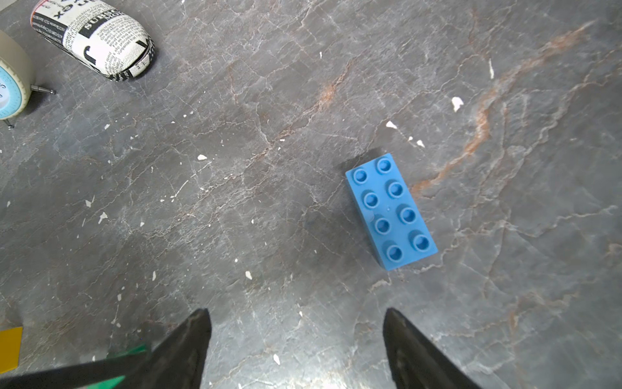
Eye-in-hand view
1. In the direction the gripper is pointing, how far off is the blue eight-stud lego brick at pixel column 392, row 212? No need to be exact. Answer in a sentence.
Projected onto the approach axis, the distance from the fingertips to the blue eight-stud lego brick at pixel column 392, row 212 comes to 0.05 m.
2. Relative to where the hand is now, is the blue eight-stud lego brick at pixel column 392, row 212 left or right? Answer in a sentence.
The lateral correction needed for the blue eight-stud lego brick at pixel column 392, row 212 is to the right.
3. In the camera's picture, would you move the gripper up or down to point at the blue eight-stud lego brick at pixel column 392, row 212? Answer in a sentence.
To face the blue eight-stud lego brick at pixel column 392, row 212 head-on, the arm should shift in its camera frame up.
